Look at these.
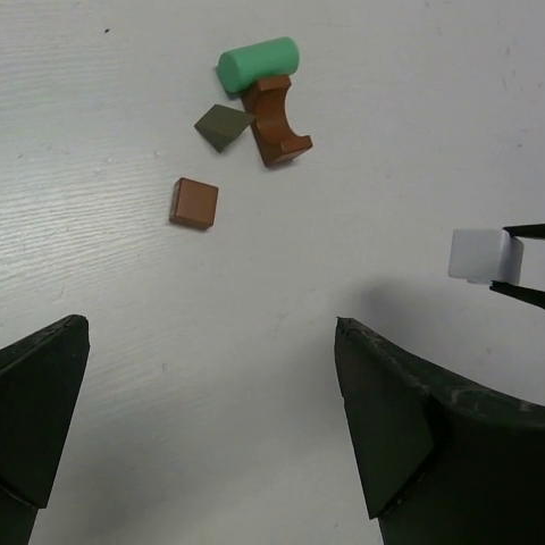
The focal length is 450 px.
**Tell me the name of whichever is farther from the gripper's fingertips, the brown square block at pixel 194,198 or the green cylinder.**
The green cylinder.

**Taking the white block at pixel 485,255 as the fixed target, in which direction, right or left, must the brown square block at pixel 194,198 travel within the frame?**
Right.

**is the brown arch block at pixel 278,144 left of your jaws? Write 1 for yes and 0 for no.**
0

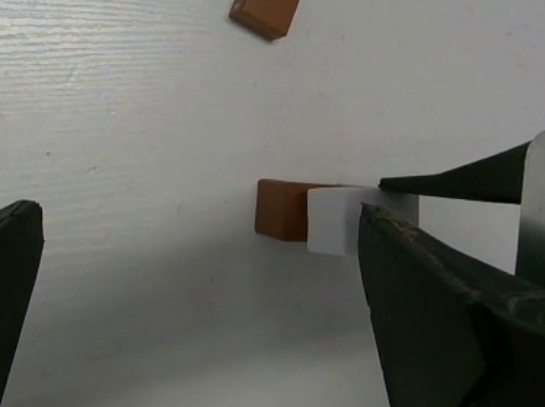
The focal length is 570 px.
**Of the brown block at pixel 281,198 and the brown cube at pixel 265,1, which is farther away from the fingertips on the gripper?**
The brown cube.

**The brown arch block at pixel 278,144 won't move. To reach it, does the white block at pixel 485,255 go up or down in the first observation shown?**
Up.

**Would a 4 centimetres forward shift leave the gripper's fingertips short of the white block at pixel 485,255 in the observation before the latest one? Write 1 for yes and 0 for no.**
1

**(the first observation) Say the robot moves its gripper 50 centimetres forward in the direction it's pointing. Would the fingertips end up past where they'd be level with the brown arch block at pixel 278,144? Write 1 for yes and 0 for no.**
1

